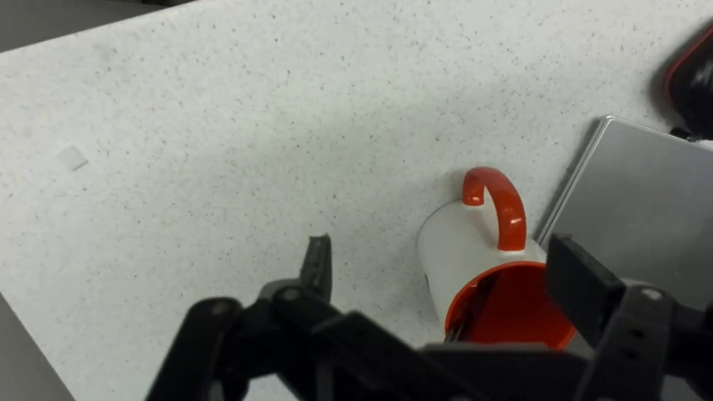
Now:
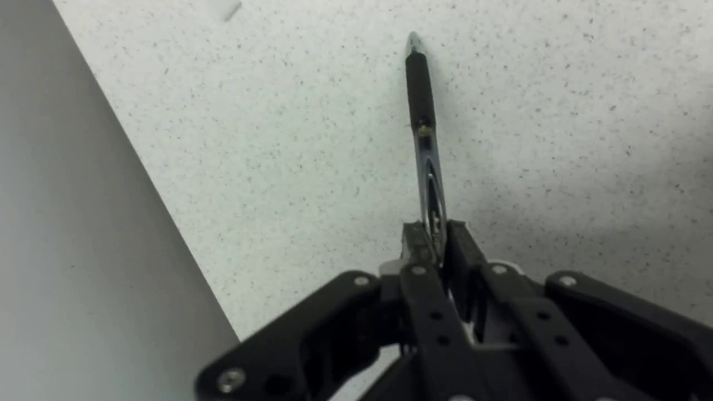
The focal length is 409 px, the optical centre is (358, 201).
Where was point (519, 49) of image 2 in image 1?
[294, 224]
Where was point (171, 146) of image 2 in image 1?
[12, 251]
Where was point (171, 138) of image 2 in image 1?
[12, 245]
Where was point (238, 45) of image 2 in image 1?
[84, 189]
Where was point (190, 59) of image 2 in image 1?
[36, 191]
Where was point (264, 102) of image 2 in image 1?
[106, 230]
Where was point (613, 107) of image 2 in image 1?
[346, 262]
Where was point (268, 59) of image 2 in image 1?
[110, 202]
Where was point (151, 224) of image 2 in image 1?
out of view
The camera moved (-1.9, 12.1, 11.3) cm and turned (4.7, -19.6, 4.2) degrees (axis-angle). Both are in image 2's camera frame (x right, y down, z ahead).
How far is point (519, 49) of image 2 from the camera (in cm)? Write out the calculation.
Match in image 1: (294, 224)
Lens distortion: small
With the camera's turn undone = (294, 224) rotated by (-4.7, 19.6, -4.2) degrees = (439, 258)
Disparity in y = 258 − 49 = 209 px
Pixels from centre = 258 − 201 = 57 px
Depth = (focal length × move down − pixels from centre × move ahead) / disparity = (409 × 12.1 − 57 × 11.3) / 209 = (4948.9 − 644.1) / 209 = 4304.8 / 209 = 20.6 cm
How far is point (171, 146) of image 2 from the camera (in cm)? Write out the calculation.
Match in image 1: (12, 251)
Lens distortion: small
With the camera's turn undone = (12, 251) rotated by (-4.7, 19.6, -4.2) degrees = (206, 290)
Disparity in y = 290 − 146 = 144 px
Pixels from centre = 290 − 201 = 89 px
Depth = (focal length × move down − pixels from centre × move ahead) / disparity = (409 × 12.1 − 89 × 11.3) / 144 = (4948.9 − 1005.7) / 144 = 3943.2 / 144 = 27.4 cm
